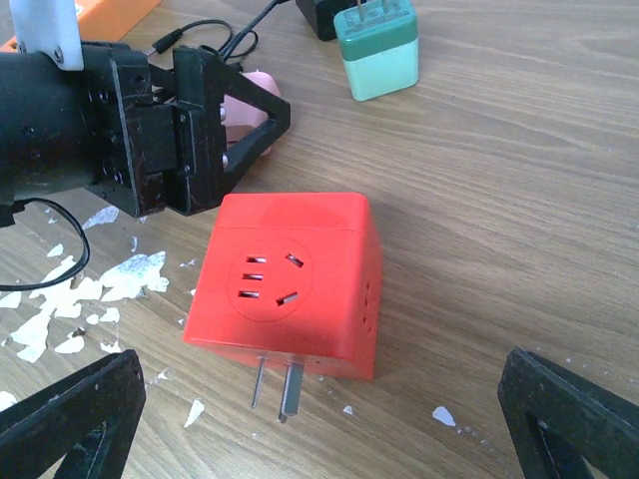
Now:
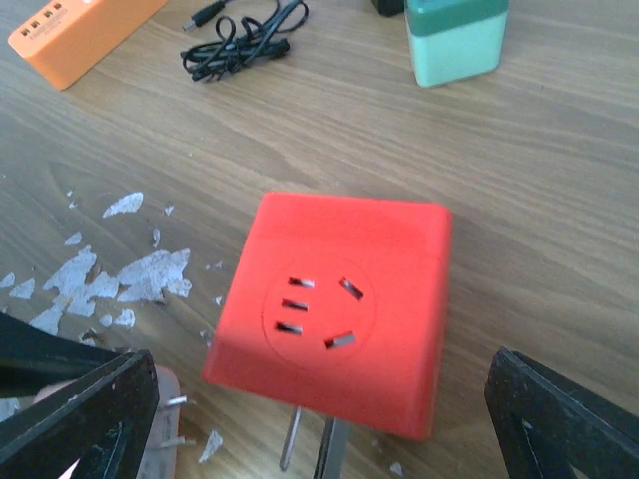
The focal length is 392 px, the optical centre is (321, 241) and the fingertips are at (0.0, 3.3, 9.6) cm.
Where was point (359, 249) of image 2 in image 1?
[299, 231]
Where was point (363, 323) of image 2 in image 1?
[304, 284]
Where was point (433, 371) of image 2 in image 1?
[364, 320]
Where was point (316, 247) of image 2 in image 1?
[266, 233]
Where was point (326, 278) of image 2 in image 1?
[275, 255]
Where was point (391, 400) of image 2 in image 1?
[327, 336]
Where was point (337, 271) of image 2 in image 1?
[284, 249]
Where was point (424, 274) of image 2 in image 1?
[348, 245]
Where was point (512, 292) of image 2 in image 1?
[432, 263]
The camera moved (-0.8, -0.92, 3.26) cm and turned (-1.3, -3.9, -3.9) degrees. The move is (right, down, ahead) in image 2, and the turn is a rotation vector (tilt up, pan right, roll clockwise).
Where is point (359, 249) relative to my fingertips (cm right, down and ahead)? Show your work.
Same point in image 1: (299, 231)
Lens distortion: small
Without the rotation = (299, 231) rotated by (1.3, 3.9, 3.9) degrees = (327, 222)
Shift in x = 327 − 359 = -32 px
Pixels from centre = 327 − 321 = 6 px
Depth = (focal length × move right − pixels from centre × move ahead) / shift = (392 × (-0.8) − 6 × 3.26) / (-32) = (-313.6 − 19.56) / (-32) = -333.16 / (-32) = 10.4 cm
Right of the camera = (x − centre x) × depth / focal length = (359 − 321) × 10.4 / 392 = 1.0 cm
Down from the camera = (y − centre y) × depth / focal length = (249 − 241) × 10.4 / 392 = 0.2 cm
Offset = (right, down, depth) − fingertips = (1.0, 0.2, 10.4) − (0.0, 3.3, 9.6) = (1.0, -3.1, 0.8) cm
Between the fingers? no
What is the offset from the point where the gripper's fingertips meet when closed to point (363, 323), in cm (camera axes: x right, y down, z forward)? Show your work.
Same point in image 1: (304, 284)
Lens distortion: small
Without the rotation = (304, 284) rotated by (1.3, 3.9, 3.9) degrees = (328, 275)
Shift in y = 275 − 323 = -48 px
Pixels from centre = 275 − 241 = 34 px
Depth = (focal length × move down − pixels from centre × move ahead) / shift = (392 × (-0.92) − 34 × 3.26) / (-48) = (-360.64 − 110.84) / (-48) = -471.48 / (-48) = 9.8 cm
Right of the camera = (x − centre x) × depth / focal length = (363 − 321) × 9.8 / 392 = 1.1 cm
Down from the camera = (y − centre y) × depth / focal length = (323 − 241) × 9.8 / 392 = 2.1 cm
Offset = (right, down, depth) − fingertips = (1.1, 2.1, 9.8) − (0.0, 3.3, 9.6) = (1.1, -1.2, 0.2) cm
Between the fingers? maybe
